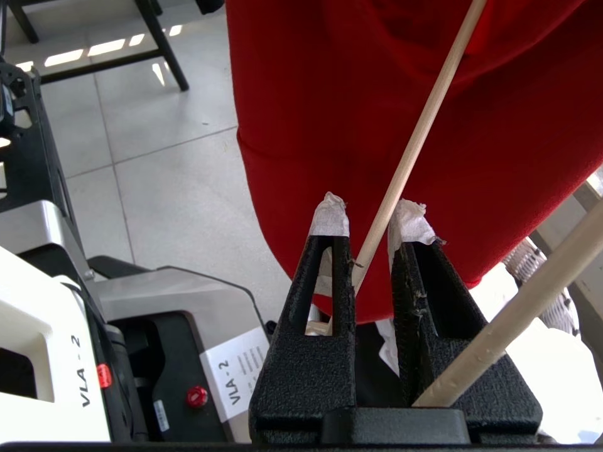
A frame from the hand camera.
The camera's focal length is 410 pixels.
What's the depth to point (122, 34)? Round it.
136 centimeters
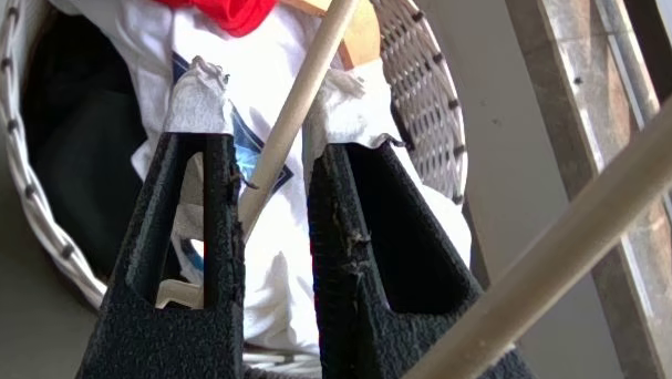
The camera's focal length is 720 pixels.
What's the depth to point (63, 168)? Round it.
44 centimeters
